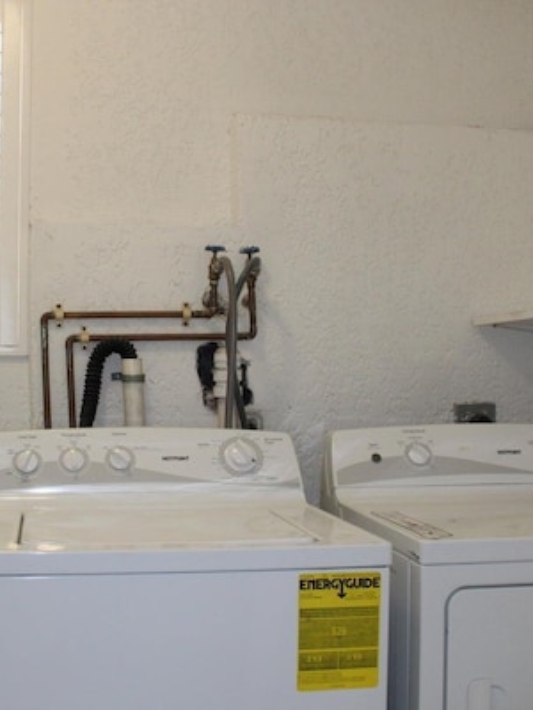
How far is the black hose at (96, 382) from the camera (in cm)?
194.9
